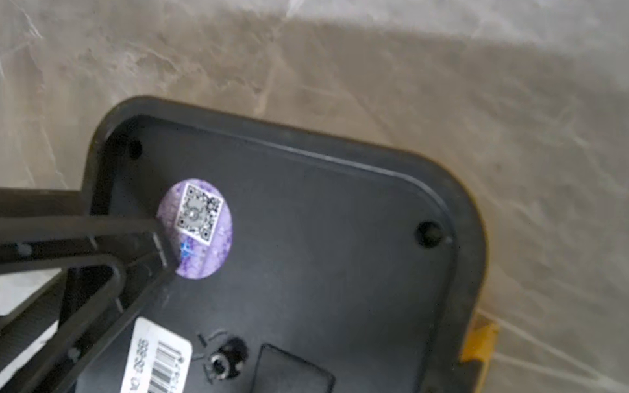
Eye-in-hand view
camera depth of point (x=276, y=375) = 3.8 inches.
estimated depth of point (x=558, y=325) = 4.5 inches.
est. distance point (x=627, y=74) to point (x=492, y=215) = 1.5 inches.
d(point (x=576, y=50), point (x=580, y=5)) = 0.4 inches.
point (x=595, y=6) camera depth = 4.6 inches.
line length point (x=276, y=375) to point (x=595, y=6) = 4.2 inches.
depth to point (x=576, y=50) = 4.6 inches.
